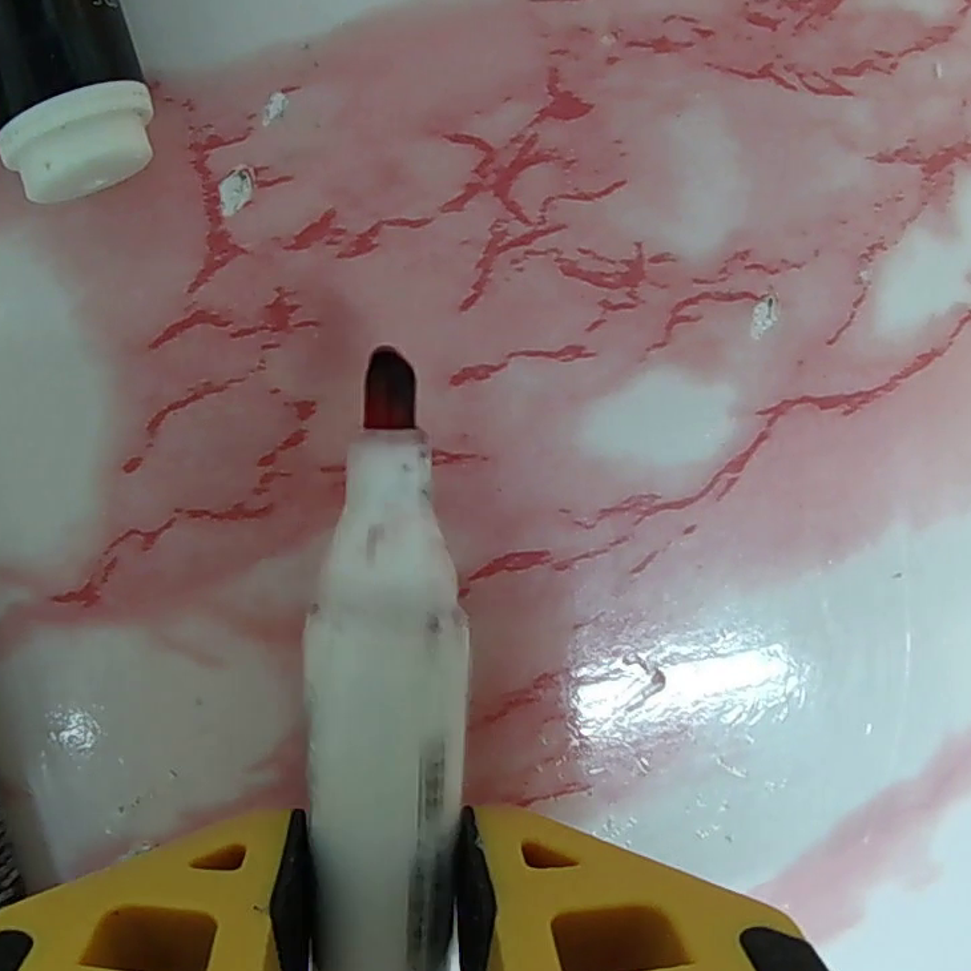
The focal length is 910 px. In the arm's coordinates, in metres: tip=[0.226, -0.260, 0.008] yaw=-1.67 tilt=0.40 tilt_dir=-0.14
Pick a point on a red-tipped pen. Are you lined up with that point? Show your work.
Red-tipped pen: pixel (387, 631)
Spot straight below the gripper: (336, 810)
Offset right in the image ≈ 0.004 m
Offset up in the image ≈ 0.027 m
Image right, in the arm's axes = (cos(yaw), sin(yaw)) = (cos(-1.67), sin(-1.67)) = (-0.099, -0.995)
Image up, in the arm's axes = (-sin(yaw), cos(yaw)) = (0.995, -0.099)
Move = offset right × image right + offset up × image up = 0.004 × (-0.099, -0.995) + 0.027 × (0.995, -0.099) = (0.026, -0.007) m
Target = tip + move = (0.226, -0.260) + (0.026, -0.007) = (0.252, -0.267) m
Length of the move = √(0.026² + (-0.007)²) = 0.027 m
Lined up (within 0.02 m)? 0.027 ≥ 0.02, so no
